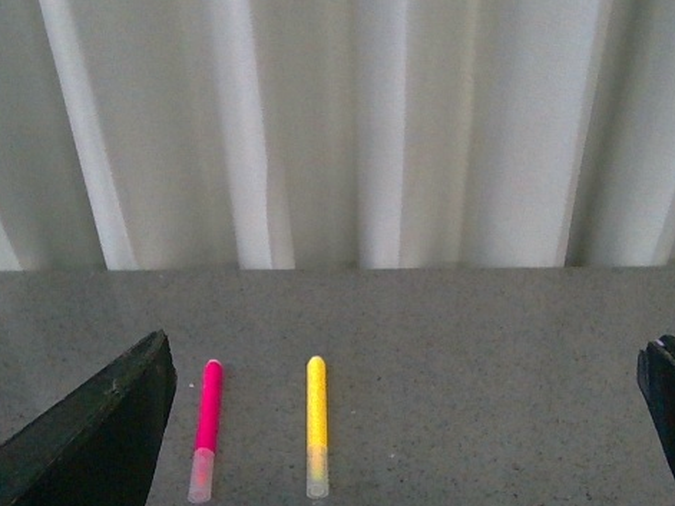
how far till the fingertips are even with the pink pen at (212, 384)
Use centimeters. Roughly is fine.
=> 27 centimeters
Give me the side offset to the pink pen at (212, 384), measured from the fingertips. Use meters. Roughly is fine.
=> 0.13 meters to the left
